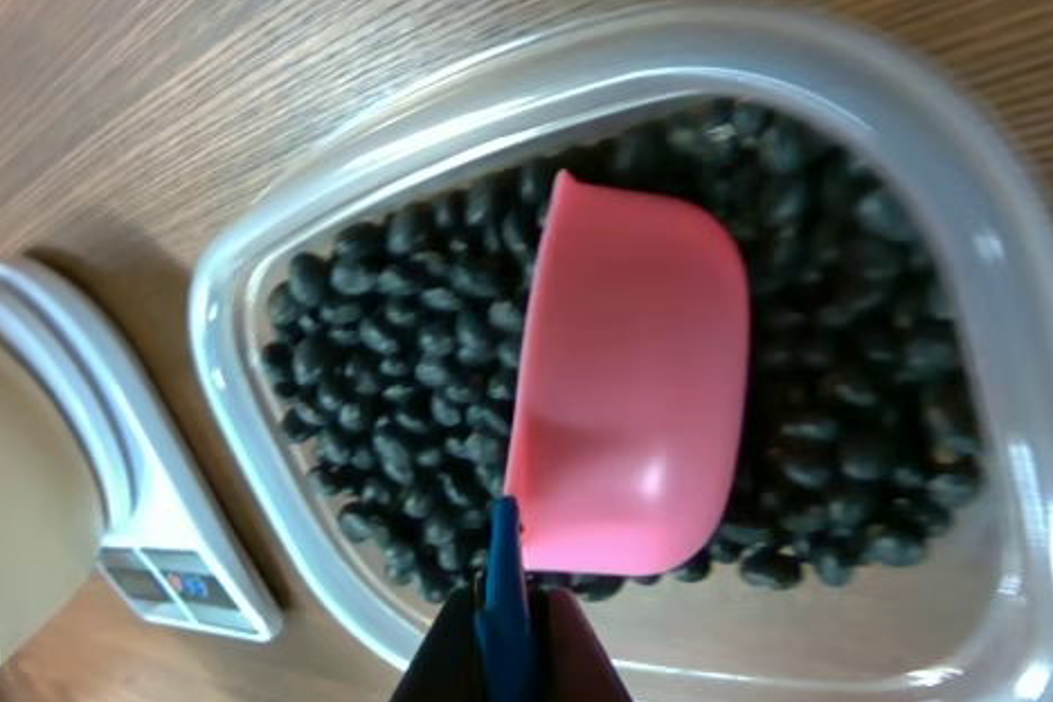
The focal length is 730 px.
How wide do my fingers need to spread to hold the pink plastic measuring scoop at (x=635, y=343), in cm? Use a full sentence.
A gripper closing on the pink plastic measuring scoop at (x=635, y=343) needs an opening of about 4.0 cm.

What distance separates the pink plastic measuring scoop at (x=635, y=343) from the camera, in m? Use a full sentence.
From where the picture was taken, the pink plastic measuring scoop at (x=635, y=343) is about 0.123 m away.

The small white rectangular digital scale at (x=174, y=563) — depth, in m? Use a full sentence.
The distance between the lens and the small white rectangular digital scale at (x=174, y=563) is 0.366 m.

